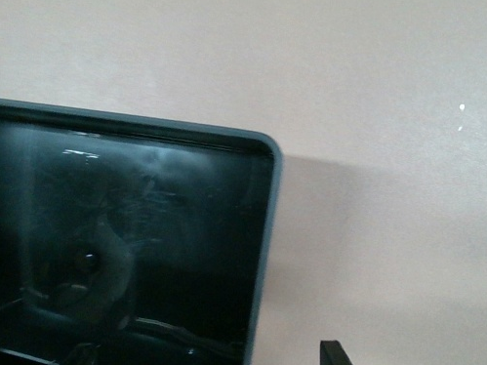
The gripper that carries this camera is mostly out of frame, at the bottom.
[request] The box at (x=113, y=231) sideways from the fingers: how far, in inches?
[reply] 3.6 inches left
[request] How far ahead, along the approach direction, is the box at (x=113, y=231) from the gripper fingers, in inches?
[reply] about 6.4 inches
